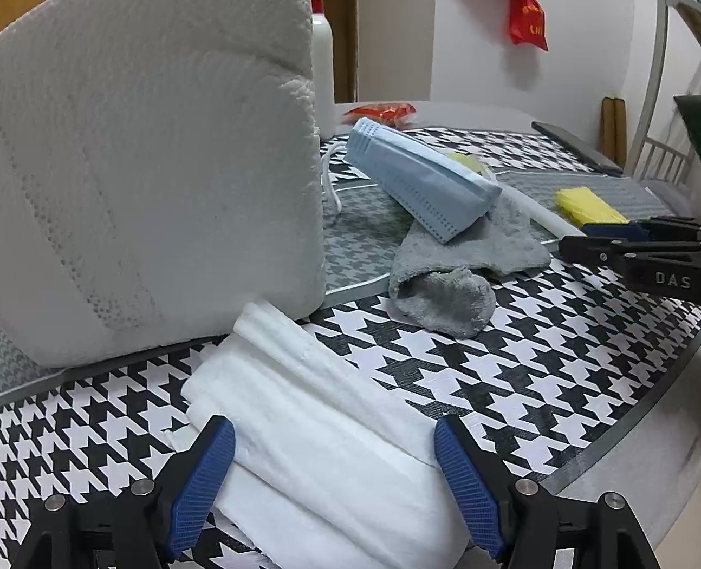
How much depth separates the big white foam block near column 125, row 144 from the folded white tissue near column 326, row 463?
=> 2.3cm.
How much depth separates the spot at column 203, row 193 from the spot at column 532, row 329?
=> 5.5cm.
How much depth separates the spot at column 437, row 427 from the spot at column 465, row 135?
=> 27.1cm.
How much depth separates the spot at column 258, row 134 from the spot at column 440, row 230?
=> 9.8cm.
